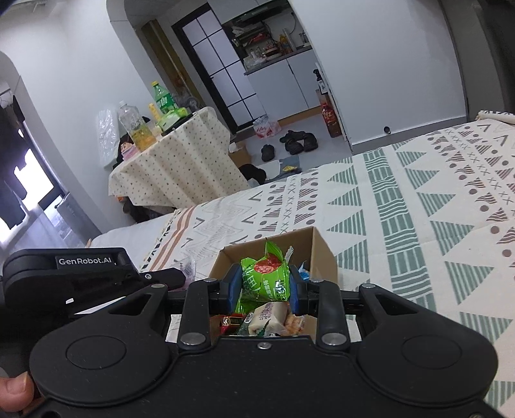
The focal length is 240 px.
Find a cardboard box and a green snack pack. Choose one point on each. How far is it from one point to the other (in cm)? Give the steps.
Cardboard box: at (299, 240), depth ≈ 30.8 cm
Green snack pack: at (265, 276), depth ≈ 12.5 cm
Gap in the image plane ≈ 4.5 cm
Depth gap = 30.8 − 12.5 = 18.3 cm
Distance = √(gap in the image plane² + depth gap²) = √(4.5² + 18.3²) = 18.8 cm
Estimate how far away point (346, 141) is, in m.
1.66
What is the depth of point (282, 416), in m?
0.03
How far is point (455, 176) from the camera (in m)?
0.34
